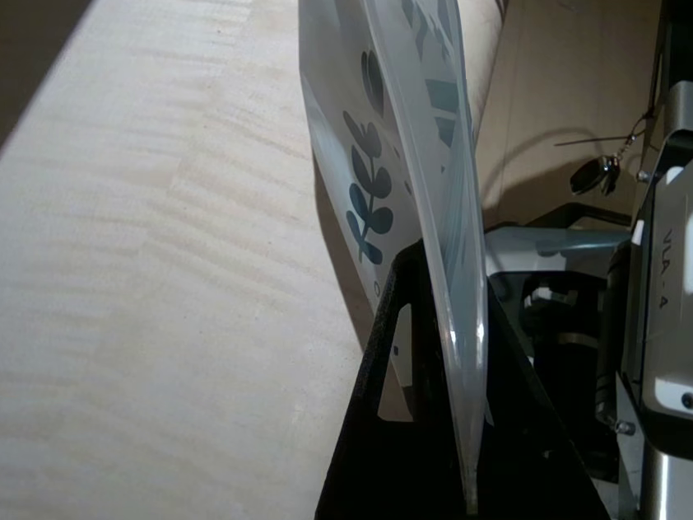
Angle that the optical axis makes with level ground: 68°
